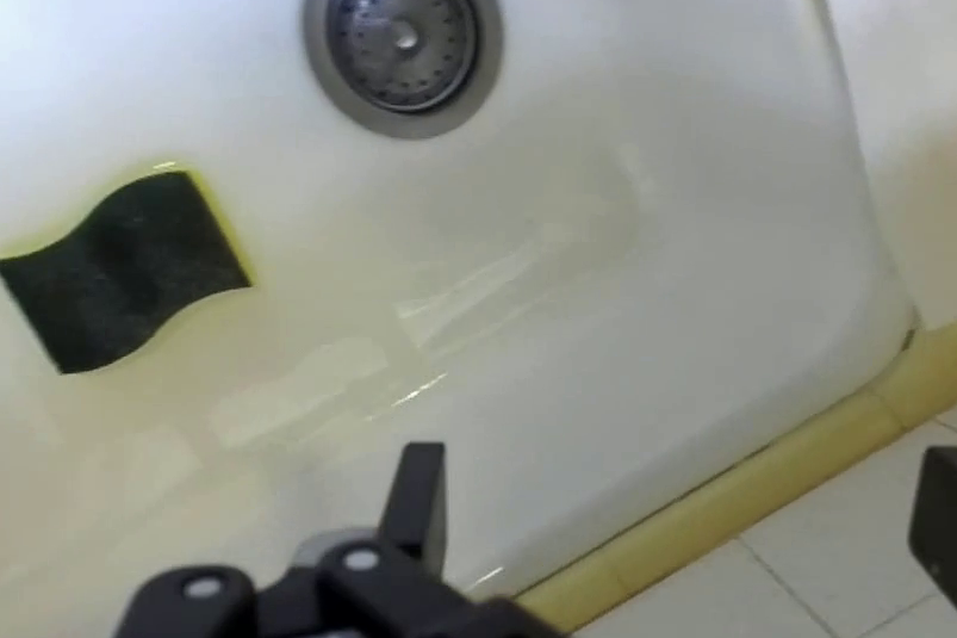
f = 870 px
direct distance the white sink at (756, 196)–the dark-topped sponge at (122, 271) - 13 inches
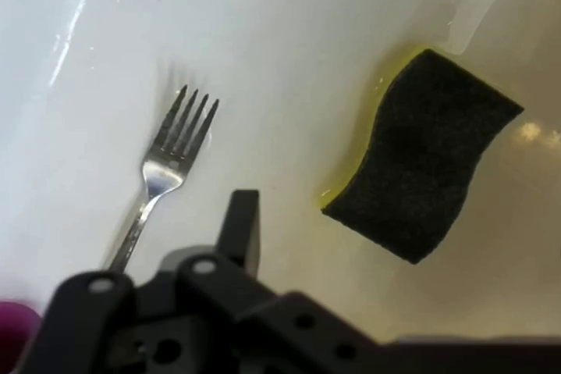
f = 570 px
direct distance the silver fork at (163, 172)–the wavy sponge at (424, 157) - 6 inches
